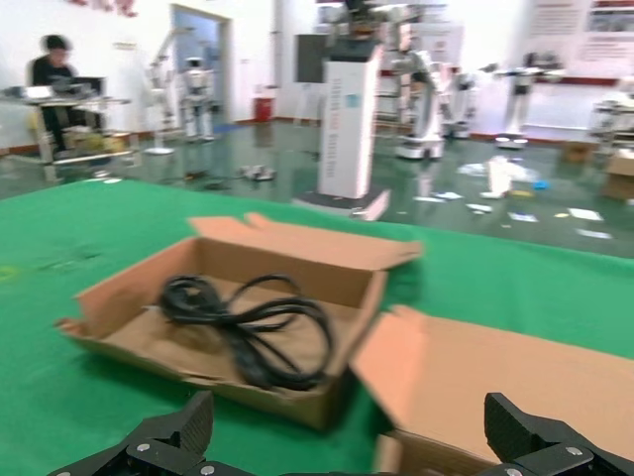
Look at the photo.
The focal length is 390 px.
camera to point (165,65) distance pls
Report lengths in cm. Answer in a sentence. Relative to the camera, point (165,65) sits at a depth of 560.0 centimeters.
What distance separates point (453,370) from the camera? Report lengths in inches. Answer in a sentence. The z-distance from the camera to point (453,370) is 12.8 inches.
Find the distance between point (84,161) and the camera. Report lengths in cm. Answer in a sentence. Looking through the camera, point (84,161) is about 433.3 centimeters away.
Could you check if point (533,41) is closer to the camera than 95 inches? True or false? false
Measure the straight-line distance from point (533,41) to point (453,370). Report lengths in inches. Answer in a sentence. Point (533,41) and point (453,370) sit about 275.4 inches from each other.
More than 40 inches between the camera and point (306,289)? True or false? false
